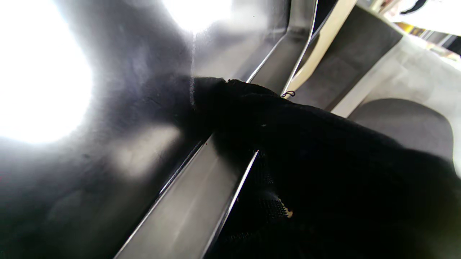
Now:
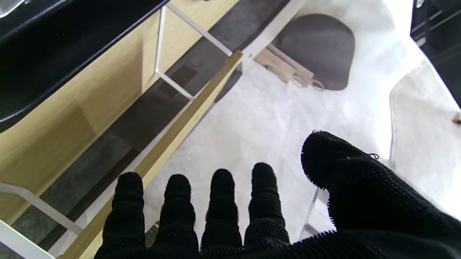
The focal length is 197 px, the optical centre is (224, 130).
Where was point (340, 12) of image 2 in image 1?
[421, 96]
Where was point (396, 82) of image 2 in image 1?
out of view
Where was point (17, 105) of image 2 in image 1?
moved
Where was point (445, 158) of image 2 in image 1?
out of view
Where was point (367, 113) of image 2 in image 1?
out of view
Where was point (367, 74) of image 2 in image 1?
out of view
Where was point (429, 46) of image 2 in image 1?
out of view
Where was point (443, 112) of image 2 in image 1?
out of view
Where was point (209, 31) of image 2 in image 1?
hidden
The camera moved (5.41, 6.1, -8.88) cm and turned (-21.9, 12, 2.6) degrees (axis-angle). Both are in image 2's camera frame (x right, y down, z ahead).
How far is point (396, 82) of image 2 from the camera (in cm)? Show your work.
In image 1: out of view, so can't triangulate
Depth ≈ 81.4 cm
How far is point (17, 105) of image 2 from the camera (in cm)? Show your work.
In image 1: it moved, so can't triangulate
Depth ≈ 15.6 cm
